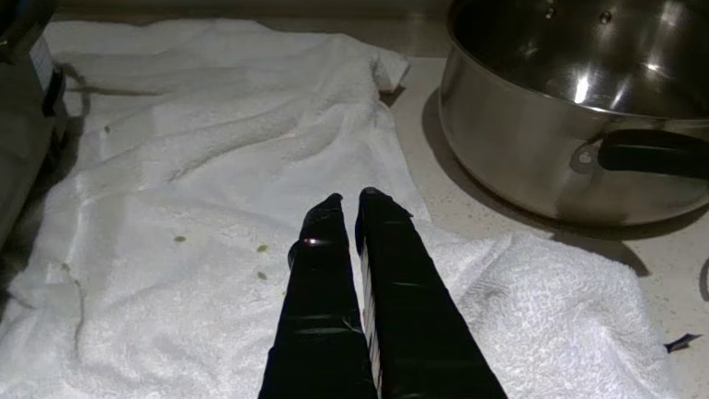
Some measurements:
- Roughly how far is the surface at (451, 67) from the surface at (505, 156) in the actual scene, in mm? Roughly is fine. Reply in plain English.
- The actual distance between the surface at (451, 67) and the surface at (505, 156) is close to 88mm.
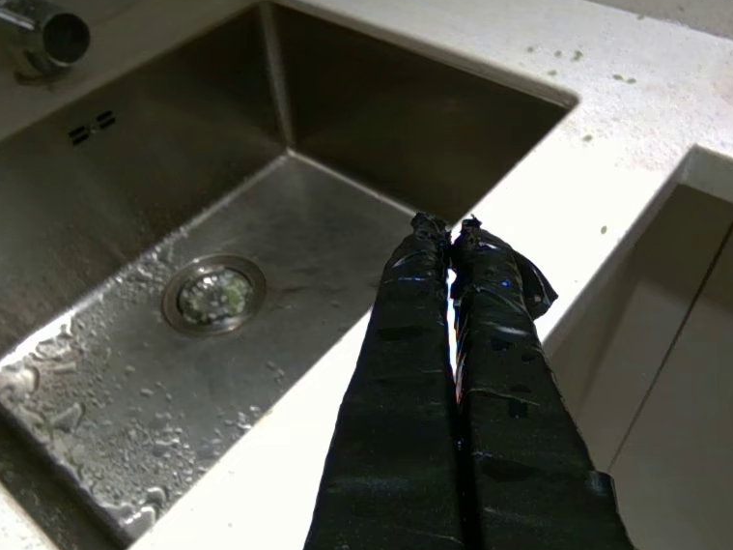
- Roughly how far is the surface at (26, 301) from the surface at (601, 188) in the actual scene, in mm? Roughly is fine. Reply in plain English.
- The actual distance between the surface at (26, 301) and the surface at (601, 188) is close to 567mm.
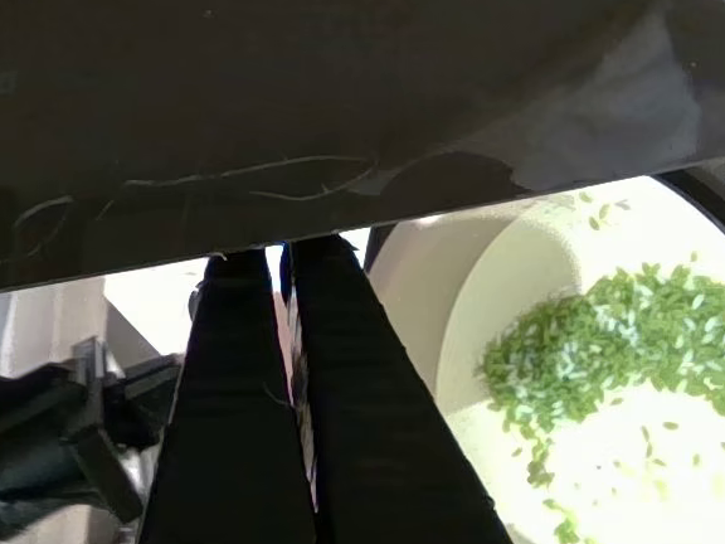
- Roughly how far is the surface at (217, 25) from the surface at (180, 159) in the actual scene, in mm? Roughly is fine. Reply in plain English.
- The actual distance between the surface at (217, 25) and the surface at (180, 159) is close to 18mm.
